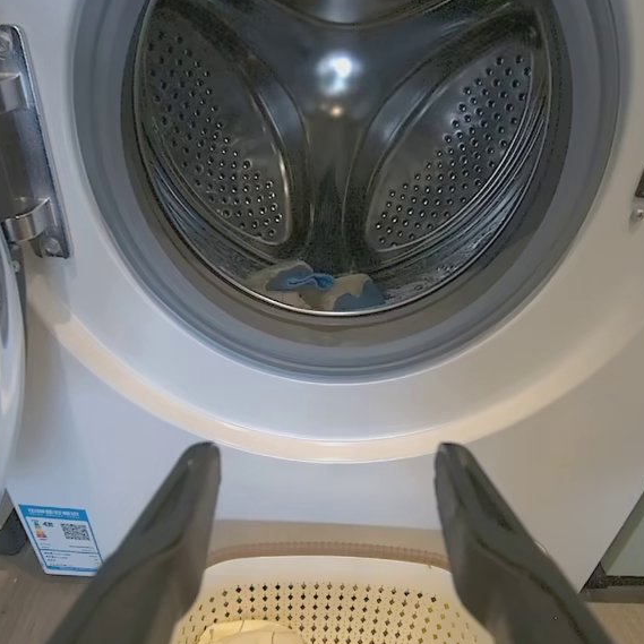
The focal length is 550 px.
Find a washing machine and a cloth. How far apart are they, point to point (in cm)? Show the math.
Washing machine: at (345, 237), depth ≈ 45.1 cm
Cloth: at (300, 288), depth ≈ 46.3 cm
Gap across the image ≈ 5.5 cm
Depth gap = 46.3 − 45.1 = 1.2 cm
Distance = √(gap across the image² + depth gap²) = √(5.5² + 1.2²) = 5.6 cm
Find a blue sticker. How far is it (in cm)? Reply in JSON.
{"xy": [58, 525], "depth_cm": 55.2}
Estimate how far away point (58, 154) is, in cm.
34.8
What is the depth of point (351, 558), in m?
0.51
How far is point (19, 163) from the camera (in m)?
0.34
